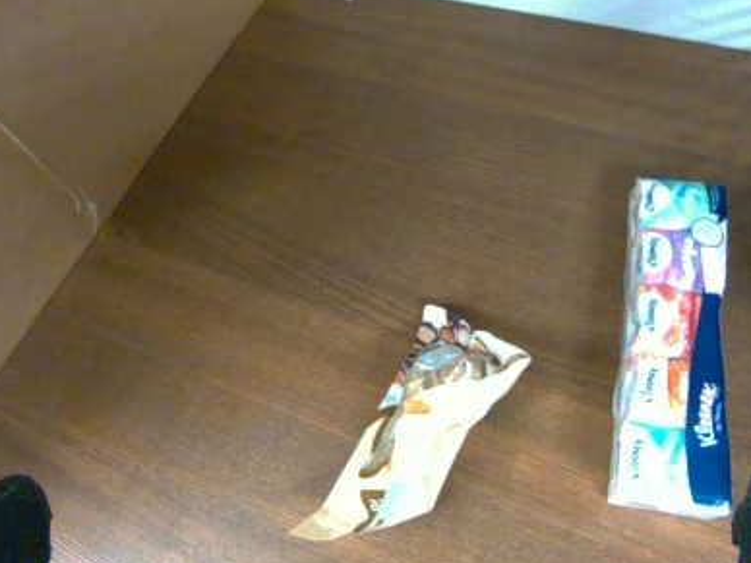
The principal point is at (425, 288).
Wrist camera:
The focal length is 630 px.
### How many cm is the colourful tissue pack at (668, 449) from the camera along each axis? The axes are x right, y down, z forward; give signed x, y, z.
(16.7, 11.1, 43.1)

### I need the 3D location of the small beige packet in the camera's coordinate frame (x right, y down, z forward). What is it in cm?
(2.9, 6.2, 47.8)

